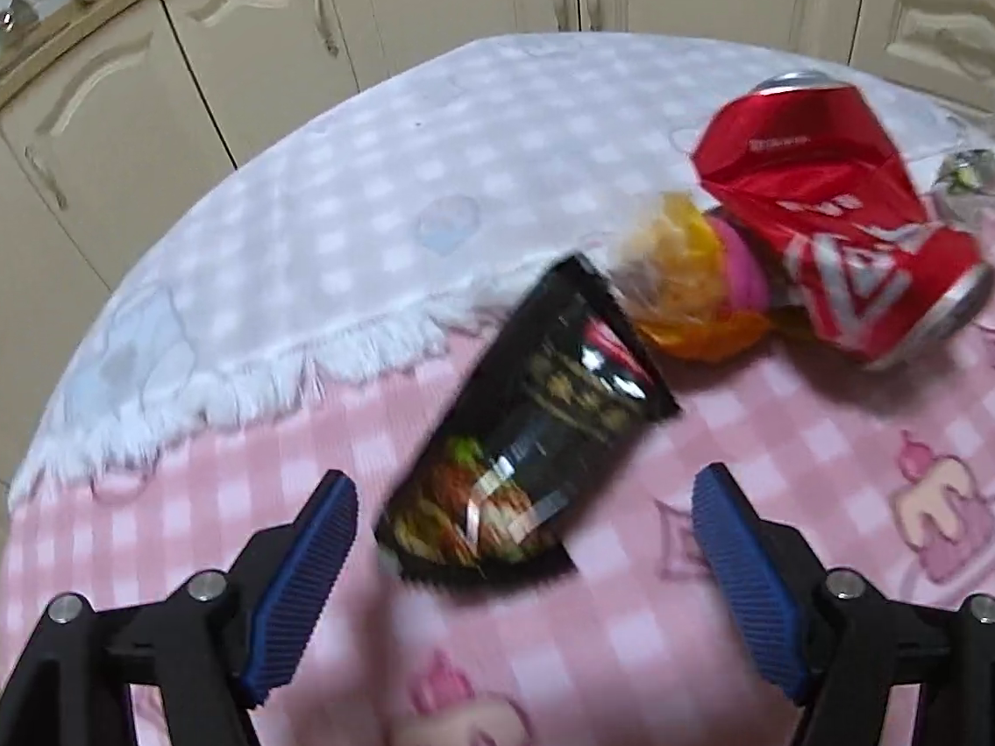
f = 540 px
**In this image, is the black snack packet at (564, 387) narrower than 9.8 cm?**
Yep.

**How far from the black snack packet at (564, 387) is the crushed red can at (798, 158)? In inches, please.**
4.1 in.

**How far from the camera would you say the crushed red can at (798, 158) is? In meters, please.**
0.147 m.

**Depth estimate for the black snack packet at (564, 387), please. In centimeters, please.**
13.5 cm.

